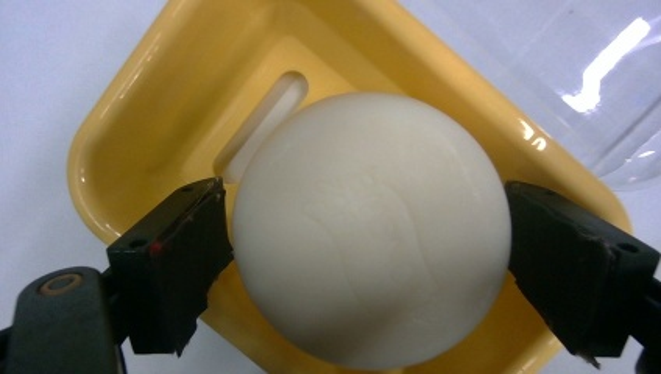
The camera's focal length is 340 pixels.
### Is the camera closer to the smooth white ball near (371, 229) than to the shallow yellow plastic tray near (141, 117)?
yes

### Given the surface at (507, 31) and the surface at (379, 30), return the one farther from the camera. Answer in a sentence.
I'd go with the surface at (507, 31).

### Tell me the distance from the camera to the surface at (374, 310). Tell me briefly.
About 7.2 centimetres.

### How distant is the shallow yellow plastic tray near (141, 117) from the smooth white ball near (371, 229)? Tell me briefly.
Looks like 6.9 centimetres.

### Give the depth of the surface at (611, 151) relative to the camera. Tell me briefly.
Somewhere near 11.4 centimetres.

